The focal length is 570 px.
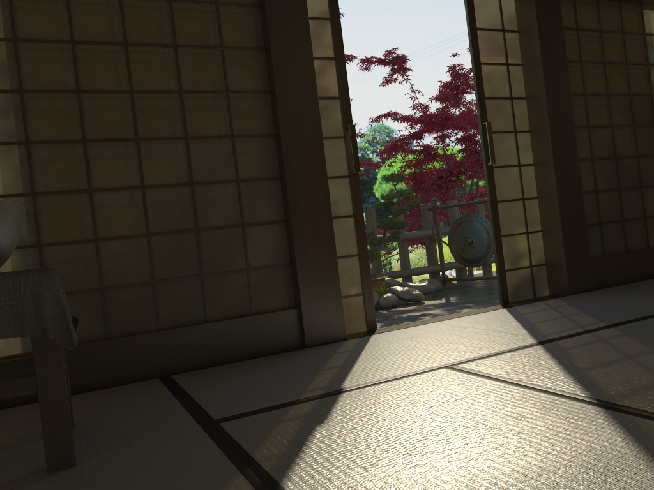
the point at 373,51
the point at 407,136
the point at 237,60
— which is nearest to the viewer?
the point at 237,60

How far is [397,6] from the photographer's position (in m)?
10.6

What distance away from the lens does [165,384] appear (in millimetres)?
2650

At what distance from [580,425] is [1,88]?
281 centimetres

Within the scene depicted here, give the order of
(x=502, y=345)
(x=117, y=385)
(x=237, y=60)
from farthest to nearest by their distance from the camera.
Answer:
(x=237, y=60) → (x=117, y=385) → (x=502, y=345)

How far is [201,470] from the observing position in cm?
152

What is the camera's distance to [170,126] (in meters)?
3.02

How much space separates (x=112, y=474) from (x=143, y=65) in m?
2.15

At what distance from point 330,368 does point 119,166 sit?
149 centimetres

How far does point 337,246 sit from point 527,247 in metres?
1.55

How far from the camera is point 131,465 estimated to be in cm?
162

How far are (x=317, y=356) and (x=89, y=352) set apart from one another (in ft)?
3.66

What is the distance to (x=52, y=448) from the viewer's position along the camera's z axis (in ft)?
5.40

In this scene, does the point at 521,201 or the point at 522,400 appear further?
the point at 521,201

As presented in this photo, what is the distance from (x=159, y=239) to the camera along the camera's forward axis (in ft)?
9.75

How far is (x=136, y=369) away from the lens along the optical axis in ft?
9.35

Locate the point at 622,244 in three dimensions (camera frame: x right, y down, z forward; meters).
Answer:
(2.31, -0.01, 4.43)

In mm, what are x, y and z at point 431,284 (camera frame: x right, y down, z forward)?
(1066, 401, 5784)

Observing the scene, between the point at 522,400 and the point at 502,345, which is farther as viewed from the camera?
the point at 502,345

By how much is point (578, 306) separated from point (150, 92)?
2785mm

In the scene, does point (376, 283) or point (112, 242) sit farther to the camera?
point (376, 283)

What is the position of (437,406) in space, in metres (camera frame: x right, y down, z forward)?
(0.36, 0.52, 1.83)

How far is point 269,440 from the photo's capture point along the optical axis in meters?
1.69
